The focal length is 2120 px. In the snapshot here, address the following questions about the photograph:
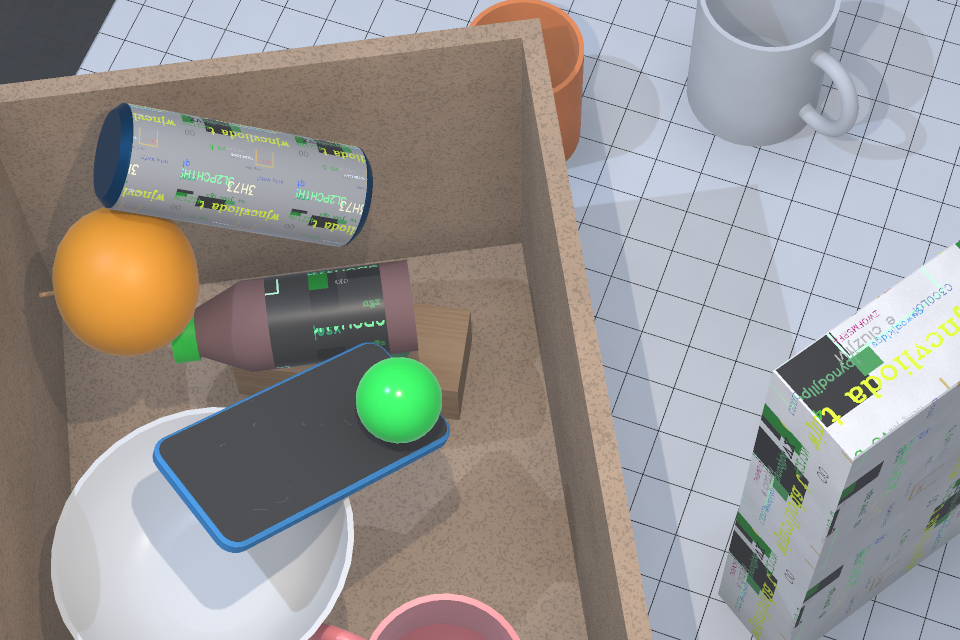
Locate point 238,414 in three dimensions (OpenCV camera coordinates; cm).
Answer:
(-11.9, 4.7, 104.4)

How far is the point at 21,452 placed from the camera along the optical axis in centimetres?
106.9

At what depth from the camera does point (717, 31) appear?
1.230 m

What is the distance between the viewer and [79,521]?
106.3 cm

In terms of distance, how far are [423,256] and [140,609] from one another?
313 millimetres

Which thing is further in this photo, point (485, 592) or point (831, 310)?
point (831, 310)

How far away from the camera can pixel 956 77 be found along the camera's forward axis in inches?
52.55

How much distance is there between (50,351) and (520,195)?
0.929ft

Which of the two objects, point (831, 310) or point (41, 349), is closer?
point (41, 349)

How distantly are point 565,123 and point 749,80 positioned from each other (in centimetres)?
11.2

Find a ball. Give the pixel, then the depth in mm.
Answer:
(399, 400), 1031 mm

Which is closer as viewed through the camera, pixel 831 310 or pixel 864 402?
pixel 864 402

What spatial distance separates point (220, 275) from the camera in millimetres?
1266

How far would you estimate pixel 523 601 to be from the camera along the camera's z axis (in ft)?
3.867

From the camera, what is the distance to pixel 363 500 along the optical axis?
120.8cm

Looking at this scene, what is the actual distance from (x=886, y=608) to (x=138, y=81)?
498 millimetres

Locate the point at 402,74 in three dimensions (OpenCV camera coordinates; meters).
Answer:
(-0.040, -0.128, 1.103)

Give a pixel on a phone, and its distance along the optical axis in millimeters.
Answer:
(284, 453), 1038 millimeters

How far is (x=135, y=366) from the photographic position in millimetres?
1249
